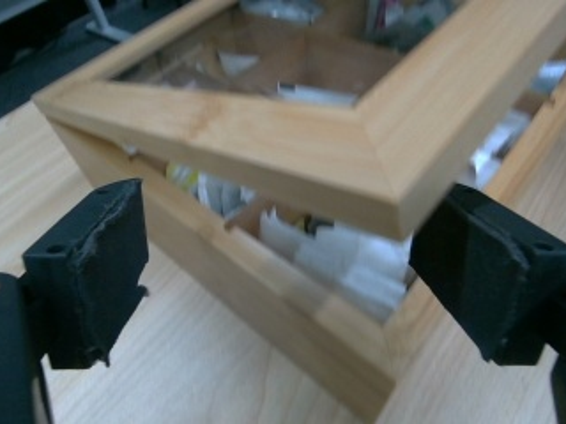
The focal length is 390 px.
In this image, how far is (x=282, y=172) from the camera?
0.080m

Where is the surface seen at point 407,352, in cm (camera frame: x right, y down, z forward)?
(3.7, 4.2, 11.8)

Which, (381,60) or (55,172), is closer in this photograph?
(381,60)

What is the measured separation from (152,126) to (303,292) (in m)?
0.074

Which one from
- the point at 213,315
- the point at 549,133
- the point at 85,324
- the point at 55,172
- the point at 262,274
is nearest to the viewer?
the point at 85,324

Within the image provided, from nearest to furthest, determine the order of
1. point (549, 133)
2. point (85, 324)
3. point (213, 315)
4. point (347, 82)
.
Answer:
point (85, 324) → point (549, 133) → point (213, 315) → point (347, 82)

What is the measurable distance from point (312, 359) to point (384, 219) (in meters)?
0.111

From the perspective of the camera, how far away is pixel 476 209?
0.074 m

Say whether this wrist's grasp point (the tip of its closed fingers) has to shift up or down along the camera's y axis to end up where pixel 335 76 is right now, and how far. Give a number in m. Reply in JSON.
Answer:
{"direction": "up", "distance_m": 0.088}

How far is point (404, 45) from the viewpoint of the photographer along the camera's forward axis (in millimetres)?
226

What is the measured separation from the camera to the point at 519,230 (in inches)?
2.62

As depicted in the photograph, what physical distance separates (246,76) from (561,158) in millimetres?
208

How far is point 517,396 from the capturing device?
176 mm

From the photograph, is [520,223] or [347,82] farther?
[347,82]

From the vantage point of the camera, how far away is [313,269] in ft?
0.458

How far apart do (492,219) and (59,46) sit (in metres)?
2.273

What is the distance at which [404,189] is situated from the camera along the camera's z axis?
0.067m

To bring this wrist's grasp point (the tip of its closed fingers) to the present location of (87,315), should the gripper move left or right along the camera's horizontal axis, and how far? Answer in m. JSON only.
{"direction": "left", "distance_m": 0.038}

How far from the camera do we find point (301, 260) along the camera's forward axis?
0.468 feet

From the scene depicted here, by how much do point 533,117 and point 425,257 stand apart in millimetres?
139

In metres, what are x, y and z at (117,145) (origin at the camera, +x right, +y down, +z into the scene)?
(-0.084, -0.034, 0.190)

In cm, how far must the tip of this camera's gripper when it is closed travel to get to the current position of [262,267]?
3.5

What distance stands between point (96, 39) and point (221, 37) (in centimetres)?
193.7

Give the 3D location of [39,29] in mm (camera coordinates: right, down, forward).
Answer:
(-1235, -930, 1848)

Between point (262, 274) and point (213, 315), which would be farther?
point (213, 315)

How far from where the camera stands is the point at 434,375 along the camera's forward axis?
0.602 feet

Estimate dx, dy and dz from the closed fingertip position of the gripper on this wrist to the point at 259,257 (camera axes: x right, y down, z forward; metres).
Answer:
(-0.011, 0.015, 0.031)
